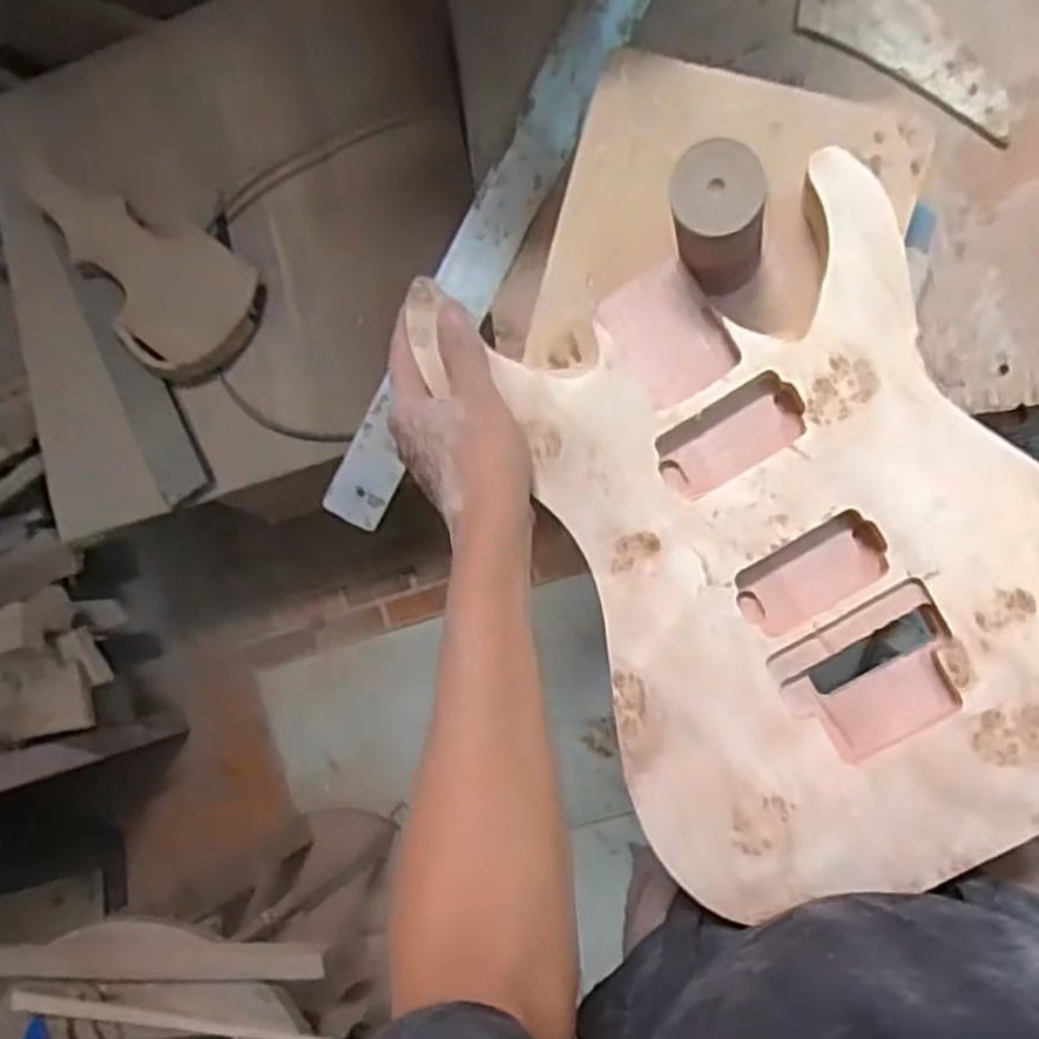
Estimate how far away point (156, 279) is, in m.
1.083
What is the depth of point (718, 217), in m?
0.439
